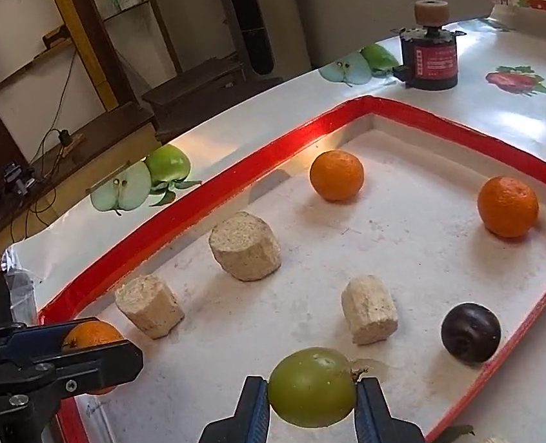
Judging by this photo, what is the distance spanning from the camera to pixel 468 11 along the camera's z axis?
1241 mm

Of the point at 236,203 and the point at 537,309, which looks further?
the point at 236,203

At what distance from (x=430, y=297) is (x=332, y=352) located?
0.315 ft

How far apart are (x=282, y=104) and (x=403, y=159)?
14.5 centimetres

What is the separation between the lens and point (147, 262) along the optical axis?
258mm

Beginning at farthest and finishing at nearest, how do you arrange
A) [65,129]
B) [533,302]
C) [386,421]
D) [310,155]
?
[65,129] > [310,155] > [533,302] > [386,421]

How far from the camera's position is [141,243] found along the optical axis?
25.3 centimetres

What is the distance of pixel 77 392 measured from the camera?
13.5 centimetres

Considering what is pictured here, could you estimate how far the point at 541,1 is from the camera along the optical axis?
14.98 inches

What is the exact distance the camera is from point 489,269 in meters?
0.192

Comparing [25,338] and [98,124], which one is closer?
[25,338]

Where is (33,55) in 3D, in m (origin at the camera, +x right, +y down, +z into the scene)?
(-1.185, -0.866, 1.588)

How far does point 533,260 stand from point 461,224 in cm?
4.9

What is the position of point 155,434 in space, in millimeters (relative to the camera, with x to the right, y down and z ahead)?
(-61, 103, 172)

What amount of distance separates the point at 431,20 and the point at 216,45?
1970 millimetres

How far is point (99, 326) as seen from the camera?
17.2cm

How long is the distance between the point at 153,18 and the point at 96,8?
30.4 centimetres

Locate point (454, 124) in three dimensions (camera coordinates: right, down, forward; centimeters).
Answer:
(12.3, -7.2, 25.2)

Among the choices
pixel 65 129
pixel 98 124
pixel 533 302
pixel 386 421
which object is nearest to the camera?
pixel 386 421

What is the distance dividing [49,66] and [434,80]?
1945 mm

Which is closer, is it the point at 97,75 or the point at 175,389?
the point at 175,389

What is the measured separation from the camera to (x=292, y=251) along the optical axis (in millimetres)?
240

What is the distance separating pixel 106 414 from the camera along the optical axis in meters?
0.187
